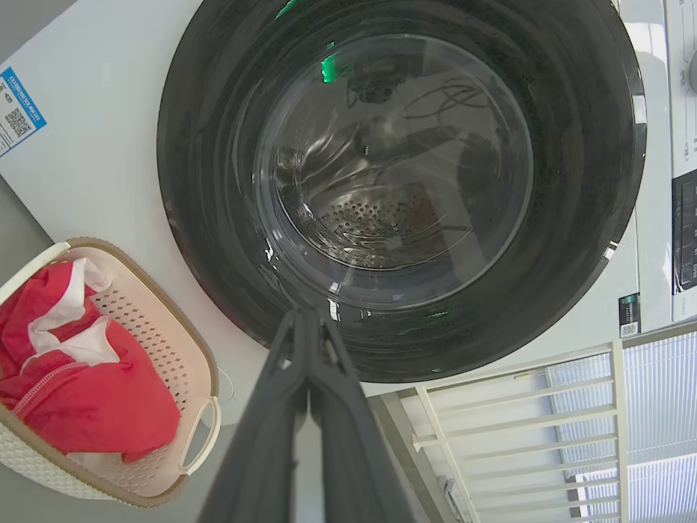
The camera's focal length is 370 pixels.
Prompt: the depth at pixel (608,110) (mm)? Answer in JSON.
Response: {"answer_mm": 302}

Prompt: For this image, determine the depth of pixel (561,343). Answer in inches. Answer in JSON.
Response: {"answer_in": 18.5}

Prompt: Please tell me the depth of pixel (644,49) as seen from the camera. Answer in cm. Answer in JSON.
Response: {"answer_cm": 30.9}

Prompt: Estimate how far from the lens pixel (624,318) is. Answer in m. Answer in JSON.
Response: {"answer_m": 0.449}

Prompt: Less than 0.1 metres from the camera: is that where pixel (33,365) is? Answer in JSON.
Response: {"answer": false}

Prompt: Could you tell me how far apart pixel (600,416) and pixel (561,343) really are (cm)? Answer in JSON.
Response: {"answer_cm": 129.7}

